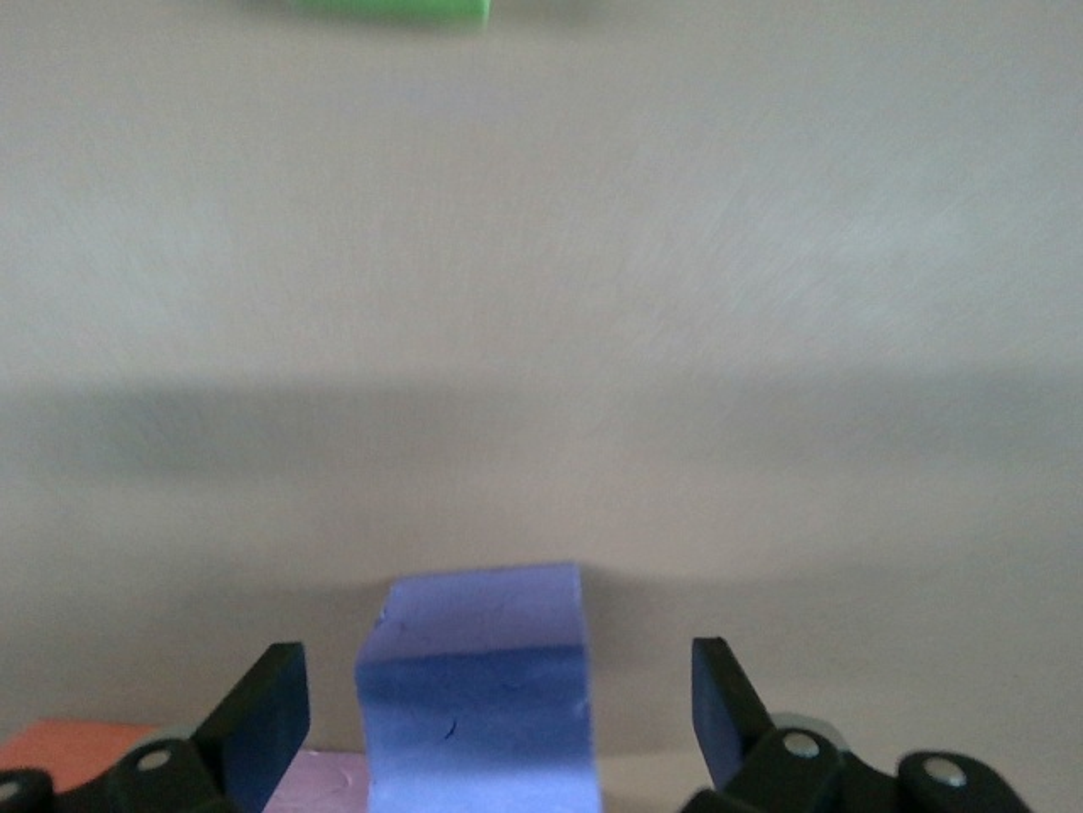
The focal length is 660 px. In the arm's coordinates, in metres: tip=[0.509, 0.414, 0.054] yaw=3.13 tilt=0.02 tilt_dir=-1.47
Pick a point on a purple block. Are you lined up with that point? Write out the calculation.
Purple block: at (471, 661)
Where the gripper would land: (502, 647)
Gap right in the image ≈ -0.007 m
Gap up in the image ≈ 0.000 m
Image right, in the arm's axes = (cos(yaw), sin(yaw)) = (cos(3.13), sin(3.13)) = (-1.000, 0.012)
Image up, in the arm's axes = (-sin(yaw), cos(yaw)) = (-0.012, -1.000)
Move = gap right * image right + gap up * image up = -0.007 * (-1.000, 0.012) + 0.000 * (-0.012, -1.000) = (0.007, 0.000) m
New position = tip + move = (0.509, 0.414) + (0.007, 0.000) = (0.516, 0.414) m
Distance to move = sqrt(0.007^2 + 0.000^2) = 0.007 m
Lined up (within 0.02 m)? 0.007 < 0.02, so yes
